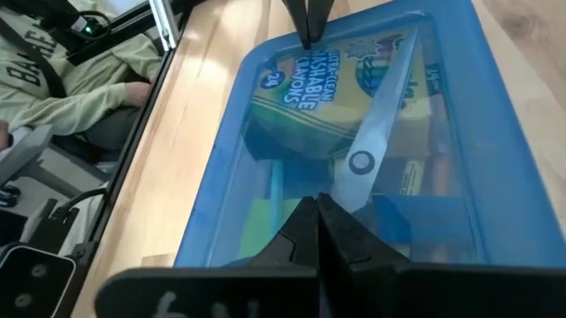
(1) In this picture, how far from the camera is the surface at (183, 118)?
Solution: Approximately 7.2 inches
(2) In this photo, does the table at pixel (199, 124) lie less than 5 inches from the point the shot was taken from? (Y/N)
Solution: N
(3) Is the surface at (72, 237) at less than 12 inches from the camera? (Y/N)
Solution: Y
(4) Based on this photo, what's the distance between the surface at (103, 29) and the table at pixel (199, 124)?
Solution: Approximately 8.2 inches
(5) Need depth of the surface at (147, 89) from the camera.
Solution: Approximately 8.4 inches
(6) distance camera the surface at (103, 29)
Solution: Approximately 11.4 inches
